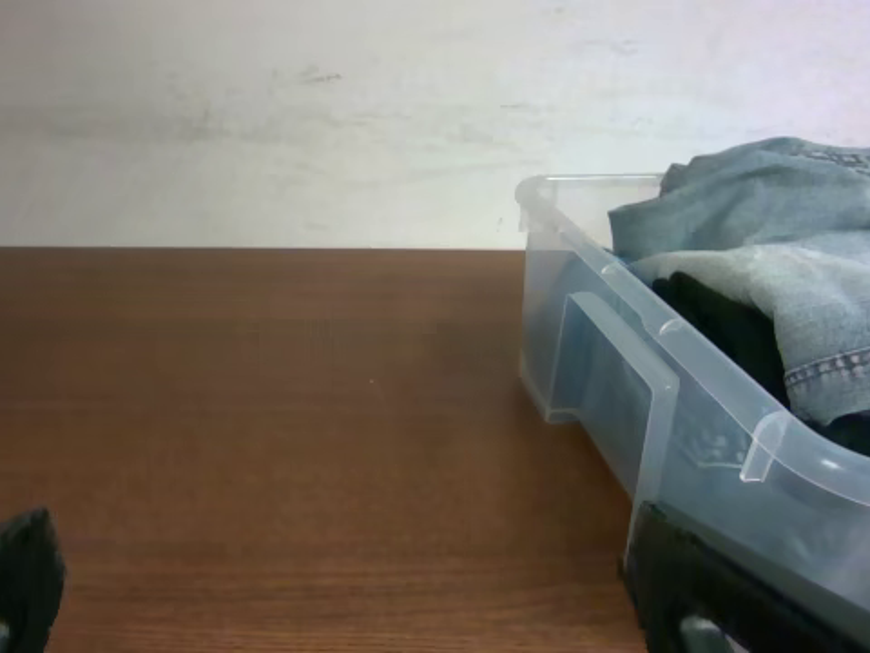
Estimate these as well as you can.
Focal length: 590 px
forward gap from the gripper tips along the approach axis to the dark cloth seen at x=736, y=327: 7.1 in.
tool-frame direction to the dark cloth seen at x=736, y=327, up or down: Down.
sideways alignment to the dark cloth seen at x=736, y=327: Right 7.2 in.
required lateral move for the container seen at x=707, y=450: Right.
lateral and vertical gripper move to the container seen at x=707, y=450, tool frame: Right 5.7 in, down 3.0 in.
